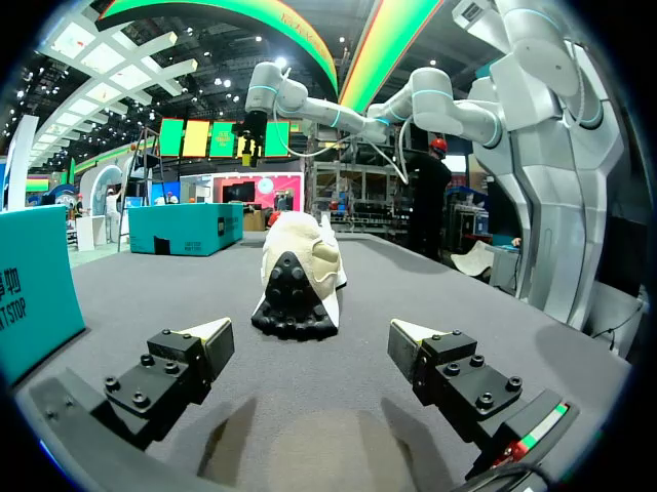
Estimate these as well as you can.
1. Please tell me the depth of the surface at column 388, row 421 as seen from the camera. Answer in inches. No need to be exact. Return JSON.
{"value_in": 4}
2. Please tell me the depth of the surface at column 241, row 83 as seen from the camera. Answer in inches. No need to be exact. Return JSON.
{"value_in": 173}
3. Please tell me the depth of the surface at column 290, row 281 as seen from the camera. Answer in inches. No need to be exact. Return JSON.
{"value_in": 7}
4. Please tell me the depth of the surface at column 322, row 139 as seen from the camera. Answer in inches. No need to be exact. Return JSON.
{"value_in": 93}
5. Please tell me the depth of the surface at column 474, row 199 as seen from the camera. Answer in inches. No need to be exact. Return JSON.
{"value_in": 162}
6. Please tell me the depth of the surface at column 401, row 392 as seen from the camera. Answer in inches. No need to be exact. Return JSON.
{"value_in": 5}
